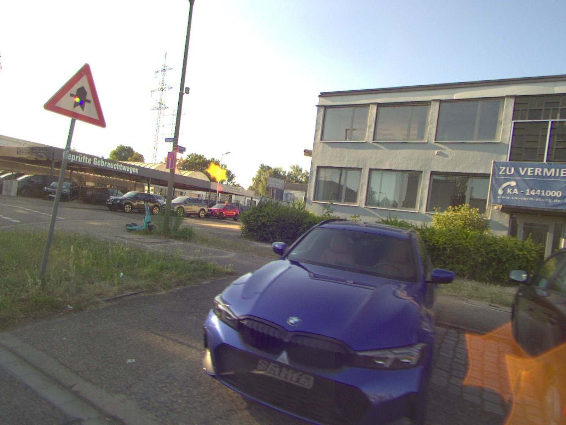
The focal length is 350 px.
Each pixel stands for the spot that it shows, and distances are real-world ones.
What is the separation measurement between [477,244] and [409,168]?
266 inches

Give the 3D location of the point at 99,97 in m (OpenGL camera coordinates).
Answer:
(-2.66, 1.60, -4.98)

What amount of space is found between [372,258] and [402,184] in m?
12.8

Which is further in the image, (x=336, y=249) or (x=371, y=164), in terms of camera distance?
(x=371, y=164)

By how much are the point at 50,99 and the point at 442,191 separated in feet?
63.3

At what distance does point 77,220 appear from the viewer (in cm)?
1586

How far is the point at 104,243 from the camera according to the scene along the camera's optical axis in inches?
349

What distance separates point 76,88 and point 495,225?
1569 cm

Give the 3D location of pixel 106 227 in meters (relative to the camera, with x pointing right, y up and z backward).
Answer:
(-7.29, -0.59, -14.10)

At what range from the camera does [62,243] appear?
7.50 meters

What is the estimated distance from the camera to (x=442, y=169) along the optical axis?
52.6 feet

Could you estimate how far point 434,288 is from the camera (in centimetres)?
367

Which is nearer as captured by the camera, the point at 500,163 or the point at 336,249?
the point at 336,249

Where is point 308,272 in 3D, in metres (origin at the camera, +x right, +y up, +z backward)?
(0.23, -0.53, -3.25)

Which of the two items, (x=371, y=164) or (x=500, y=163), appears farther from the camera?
(x=371, y=164)

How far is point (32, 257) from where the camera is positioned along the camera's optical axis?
607cm

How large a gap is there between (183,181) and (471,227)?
3334cm

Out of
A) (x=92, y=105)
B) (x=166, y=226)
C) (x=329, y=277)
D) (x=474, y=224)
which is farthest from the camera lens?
(x=474, y=224)

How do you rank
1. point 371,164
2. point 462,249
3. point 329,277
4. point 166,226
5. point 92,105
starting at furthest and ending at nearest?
point 371,164
point 166,226
point 462,249
point 92,105
point 329,277

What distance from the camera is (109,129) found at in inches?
197

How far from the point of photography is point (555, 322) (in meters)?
2.70

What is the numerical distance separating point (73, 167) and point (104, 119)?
35833mm

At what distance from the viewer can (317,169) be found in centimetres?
1897
